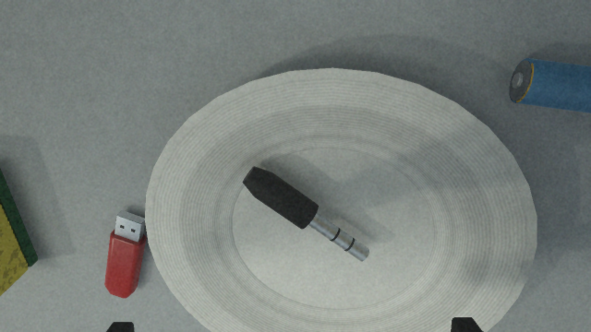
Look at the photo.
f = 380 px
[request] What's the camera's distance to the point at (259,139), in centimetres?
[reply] About 14.2 cm.
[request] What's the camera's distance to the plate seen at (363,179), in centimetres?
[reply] About 15.1 cm.
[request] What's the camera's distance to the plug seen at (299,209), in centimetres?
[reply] About 14.6 cm.
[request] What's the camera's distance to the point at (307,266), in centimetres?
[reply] About 17.7 cm.
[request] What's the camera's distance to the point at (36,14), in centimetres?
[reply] About 14.1 cm.
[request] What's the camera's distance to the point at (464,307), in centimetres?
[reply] About 16.4 cm.
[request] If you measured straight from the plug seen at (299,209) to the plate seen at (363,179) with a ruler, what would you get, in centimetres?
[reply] About 2.8 cm.
